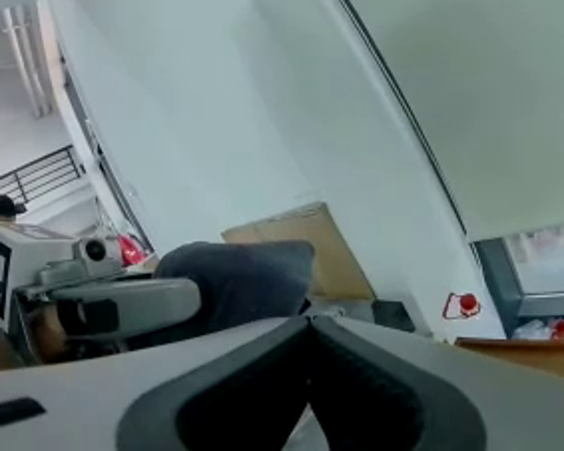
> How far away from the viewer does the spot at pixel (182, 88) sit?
Roughly 79.5 cm from the viewpoint.
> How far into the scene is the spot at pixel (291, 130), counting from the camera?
It's 53.5 cm away.
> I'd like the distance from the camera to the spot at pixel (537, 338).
I'd say 61.4 cm.
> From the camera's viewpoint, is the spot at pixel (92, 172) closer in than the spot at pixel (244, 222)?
No.
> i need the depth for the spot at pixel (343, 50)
53.1 cm from the camera.
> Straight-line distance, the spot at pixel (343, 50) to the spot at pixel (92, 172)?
About 598.2 cm.
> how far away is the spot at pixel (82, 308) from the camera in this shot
Roughly 17.5 cm.
